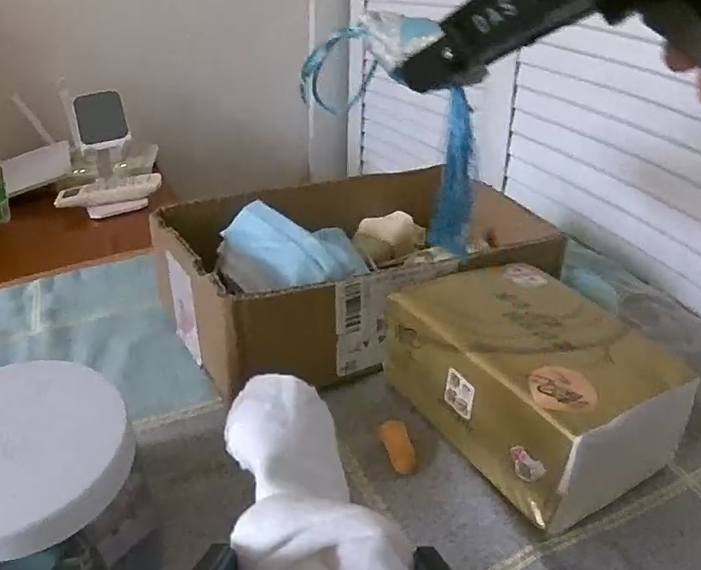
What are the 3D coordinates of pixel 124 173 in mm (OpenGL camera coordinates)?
(-299, 158, -810)

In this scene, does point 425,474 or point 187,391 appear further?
point 187,391

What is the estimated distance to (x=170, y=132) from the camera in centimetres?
99.7

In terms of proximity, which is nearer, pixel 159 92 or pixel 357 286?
pixel 357 286

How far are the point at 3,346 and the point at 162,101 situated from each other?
68.3cm

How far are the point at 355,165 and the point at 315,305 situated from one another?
0.82m

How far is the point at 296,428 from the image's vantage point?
0.18m

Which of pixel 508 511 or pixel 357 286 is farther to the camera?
pixel 357 286

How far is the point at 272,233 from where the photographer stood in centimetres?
36.8

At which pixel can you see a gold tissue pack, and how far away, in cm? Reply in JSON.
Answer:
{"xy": [537, 374], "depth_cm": 25.8}

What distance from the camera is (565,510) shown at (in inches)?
9.57

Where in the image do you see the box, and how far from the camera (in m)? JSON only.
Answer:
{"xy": [280, 322], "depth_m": 0.307}

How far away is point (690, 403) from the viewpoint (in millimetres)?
271

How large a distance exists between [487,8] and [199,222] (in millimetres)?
269

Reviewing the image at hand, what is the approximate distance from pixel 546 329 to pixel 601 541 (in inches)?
3.96

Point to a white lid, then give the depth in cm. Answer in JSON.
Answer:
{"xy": [12, 459], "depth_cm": 19.3}

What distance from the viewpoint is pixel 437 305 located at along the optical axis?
0.31 m

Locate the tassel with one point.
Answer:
(455,173)

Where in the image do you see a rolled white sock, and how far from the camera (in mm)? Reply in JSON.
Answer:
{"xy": [306, 520], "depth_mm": 143}

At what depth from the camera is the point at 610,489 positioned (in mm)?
258

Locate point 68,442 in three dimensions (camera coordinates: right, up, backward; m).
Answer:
(-0.099, -0.052, -0.203)

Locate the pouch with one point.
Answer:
(396, 32)

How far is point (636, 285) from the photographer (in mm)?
463
